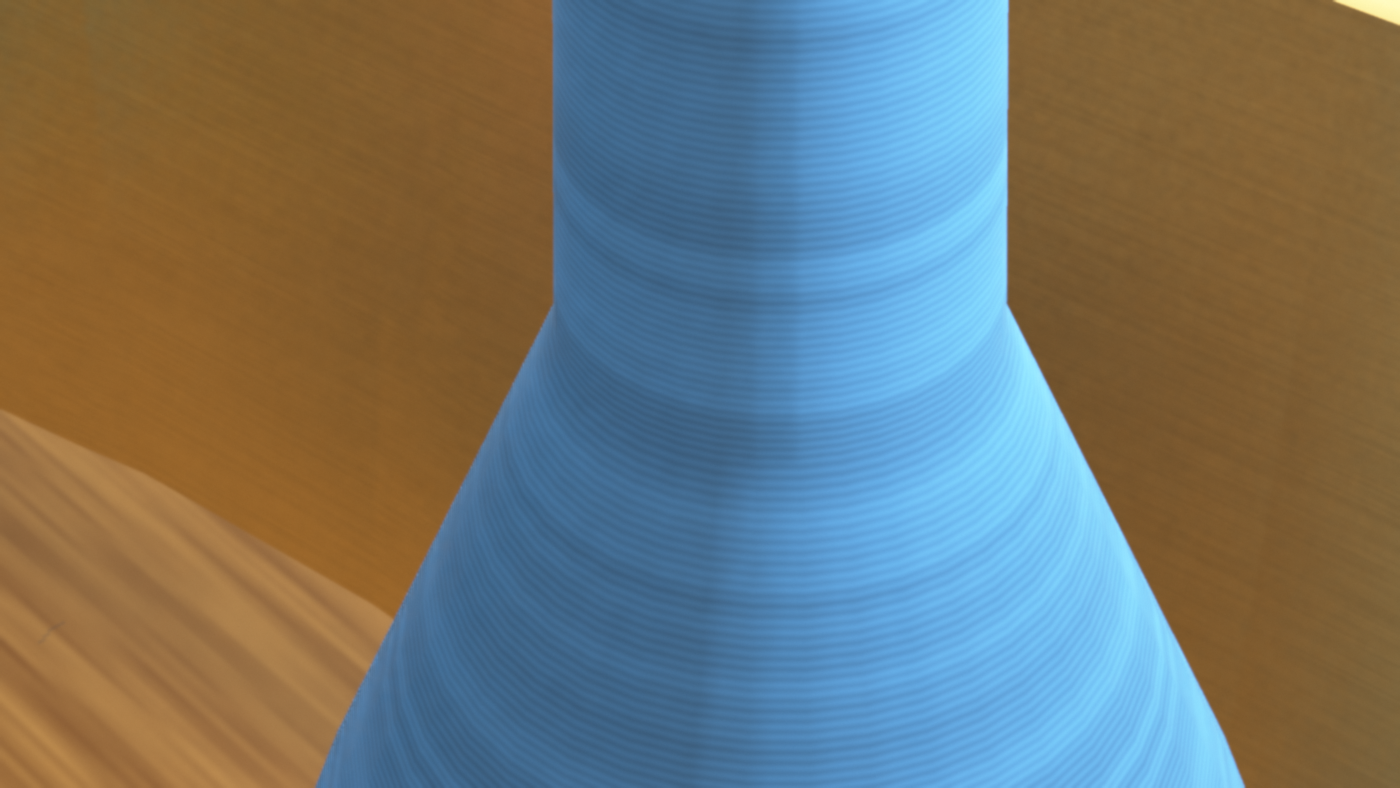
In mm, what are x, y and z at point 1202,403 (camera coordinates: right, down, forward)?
(56, 1, 368)

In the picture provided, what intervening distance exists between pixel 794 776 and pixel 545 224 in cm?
20.6

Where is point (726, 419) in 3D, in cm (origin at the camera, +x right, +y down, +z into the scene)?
(0.2, 0.2, 22.0)

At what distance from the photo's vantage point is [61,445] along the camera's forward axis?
1.957 feet

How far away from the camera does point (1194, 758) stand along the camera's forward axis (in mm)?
252

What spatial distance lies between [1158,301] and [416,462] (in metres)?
0.140

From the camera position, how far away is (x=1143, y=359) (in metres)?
0.371

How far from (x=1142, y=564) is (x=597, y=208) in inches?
7.17

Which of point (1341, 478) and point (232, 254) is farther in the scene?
point (232, 254)

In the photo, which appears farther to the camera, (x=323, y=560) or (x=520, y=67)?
(x=323, y=560)

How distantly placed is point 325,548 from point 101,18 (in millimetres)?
87

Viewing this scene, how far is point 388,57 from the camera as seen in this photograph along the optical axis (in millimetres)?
431

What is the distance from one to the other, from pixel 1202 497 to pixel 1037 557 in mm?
146

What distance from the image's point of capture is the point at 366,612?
561mm

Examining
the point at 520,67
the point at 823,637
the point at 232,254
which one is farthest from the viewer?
the point at 232,254

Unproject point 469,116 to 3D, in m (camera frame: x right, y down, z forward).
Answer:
(-0.030, -0.036, 0.425)

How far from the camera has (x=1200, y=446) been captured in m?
0.371

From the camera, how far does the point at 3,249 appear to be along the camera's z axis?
511 millimetres

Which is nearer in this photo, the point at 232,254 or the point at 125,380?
the point at 232,254

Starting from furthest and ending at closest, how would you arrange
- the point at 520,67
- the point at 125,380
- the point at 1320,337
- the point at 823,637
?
the point at 125,380 → the point at 520,67 → the point at 1320,337 → the point at 823,637

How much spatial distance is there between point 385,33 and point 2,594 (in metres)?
0.177

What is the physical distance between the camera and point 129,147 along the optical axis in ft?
1.573

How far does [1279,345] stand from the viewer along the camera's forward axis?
357 mm
